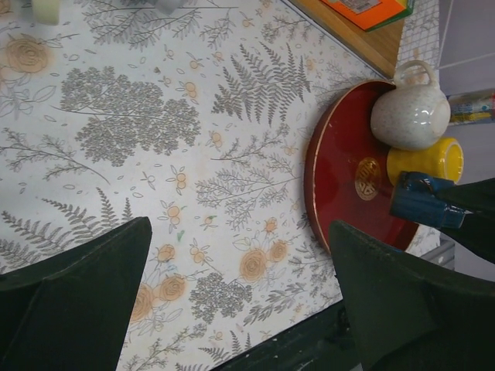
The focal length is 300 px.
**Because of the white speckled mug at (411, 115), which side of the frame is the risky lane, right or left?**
right

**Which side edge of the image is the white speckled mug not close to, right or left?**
left

